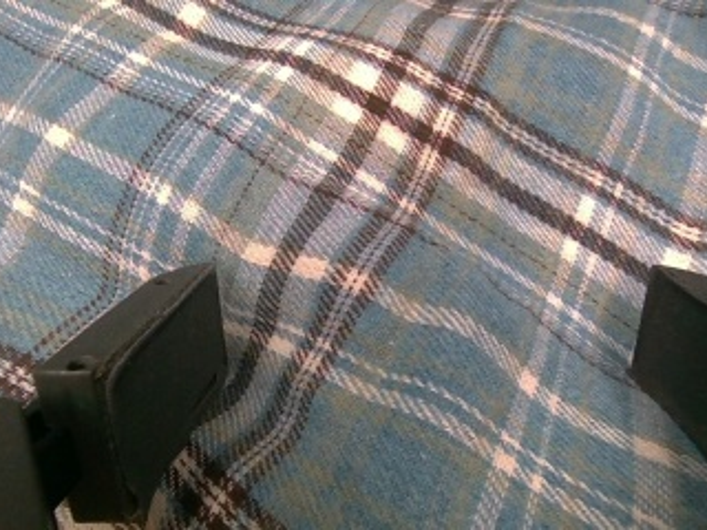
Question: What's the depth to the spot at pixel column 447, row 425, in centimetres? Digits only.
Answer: 9.3

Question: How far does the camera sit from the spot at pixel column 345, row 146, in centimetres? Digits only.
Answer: 11.2

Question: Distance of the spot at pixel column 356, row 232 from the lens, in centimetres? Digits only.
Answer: 10.5

